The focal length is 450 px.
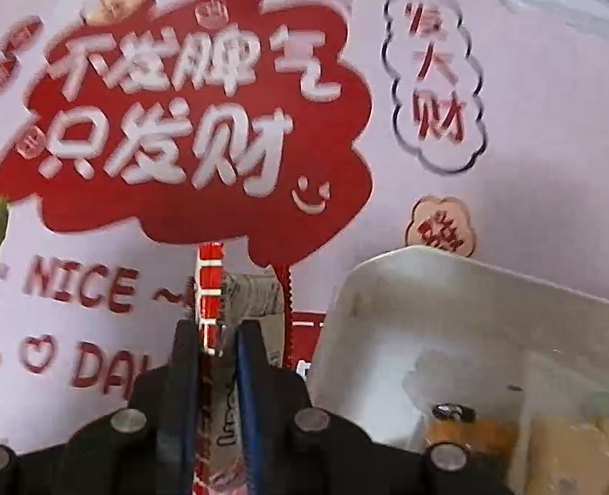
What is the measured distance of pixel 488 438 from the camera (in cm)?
20.2

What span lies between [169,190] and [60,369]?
151 millimetres

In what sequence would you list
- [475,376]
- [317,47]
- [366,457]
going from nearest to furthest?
[366,457]
[475,376]
[317,47]

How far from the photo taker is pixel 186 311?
0.914 ft

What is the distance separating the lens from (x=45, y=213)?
0.308 metres

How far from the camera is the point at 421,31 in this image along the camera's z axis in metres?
0.367

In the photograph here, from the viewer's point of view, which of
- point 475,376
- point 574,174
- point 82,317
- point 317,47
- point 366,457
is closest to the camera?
point 366,457

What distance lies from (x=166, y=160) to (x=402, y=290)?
0.199 meters

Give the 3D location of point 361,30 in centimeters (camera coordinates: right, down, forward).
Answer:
(5.9, -19.3, 36.9)

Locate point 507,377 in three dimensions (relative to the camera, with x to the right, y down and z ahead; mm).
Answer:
(127, 80, 248)

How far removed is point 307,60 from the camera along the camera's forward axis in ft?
1.167

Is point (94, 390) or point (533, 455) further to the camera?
point (94, 390)

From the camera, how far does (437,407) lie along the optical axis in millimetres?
217

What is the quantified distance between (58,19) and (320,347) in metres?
0.469

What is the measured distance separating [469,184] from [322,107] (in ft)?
0.414

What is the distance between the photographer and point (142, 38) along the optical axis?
0.380 m

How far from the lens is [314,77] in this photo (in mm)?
348

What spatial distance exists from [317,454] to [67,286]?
0.894 feet

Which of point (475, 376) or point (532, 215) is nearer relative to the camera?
point (475, 376)

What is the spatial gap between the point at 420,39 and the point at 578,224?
20.9cm

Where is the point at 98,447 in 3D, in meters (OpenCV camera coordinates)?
(-0.033, 0.035, 0.064)

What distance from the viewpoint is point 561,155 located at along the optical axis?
31.4 centimetres

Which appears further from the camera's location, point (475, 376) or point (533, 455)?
point (475, 376)
